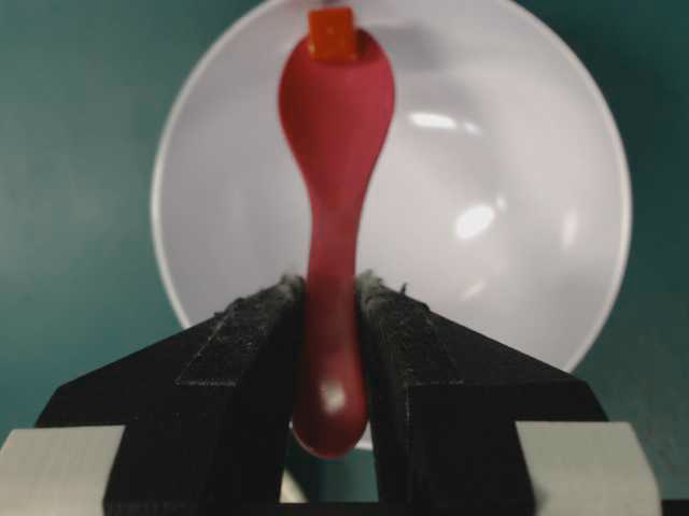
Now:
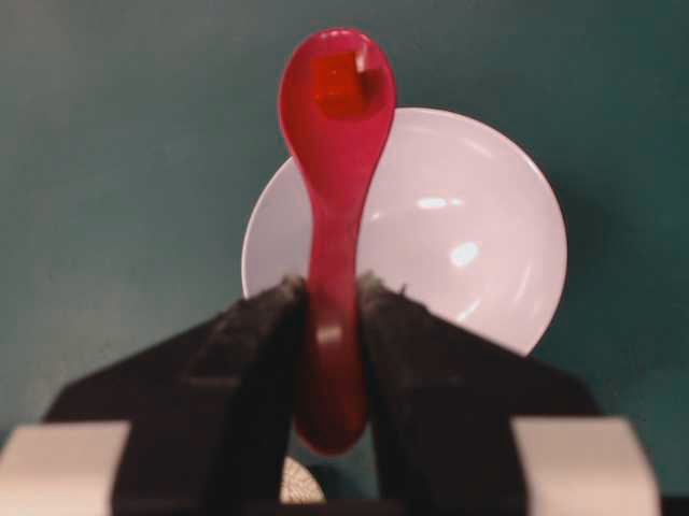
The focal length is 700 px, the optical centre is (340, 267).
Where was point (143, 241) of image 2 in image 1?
[19, 138]
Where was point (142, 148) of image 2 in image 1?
out of view
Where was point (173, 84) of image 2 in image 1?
out of view
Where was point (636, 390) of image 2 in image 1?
[683, 340]
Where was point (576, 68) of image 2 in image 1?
out of view
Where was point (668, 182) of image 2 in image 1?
out of view
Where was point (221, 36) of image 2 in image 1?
out of view
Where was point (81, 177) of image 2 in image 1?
out of view
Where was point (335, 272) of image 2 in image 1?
moved
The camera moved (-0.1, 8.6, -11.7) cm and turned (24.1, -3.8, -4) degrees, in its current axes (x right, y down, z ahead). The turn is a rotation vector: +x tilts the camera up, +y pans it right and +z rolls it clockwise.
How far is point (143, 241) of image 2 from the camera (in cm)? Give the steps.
Same point in image 1: (19, 138)
Lens distortion: small
Without the rotation = (19, 138) rotated by (-24.1, 3.8, 4) degrees = (72, 416)
Shift in y = 416 - 241 = 175 px
Pixels from centre = 416 - 267 = 149 px
Depth = (focal length * move down - pixels from centre * move ahead) / shift = (700 * 8.6 - 149 * (-11.7)) / 175 = (6020 - (-1743.3)) / 175 = 7763.3 / 175 = 44.4 cm
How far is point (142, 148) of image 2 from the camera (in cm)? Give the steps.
Same point in image 1: out of view, so can't triangulate
Depth by eye ~ 46.8 cm
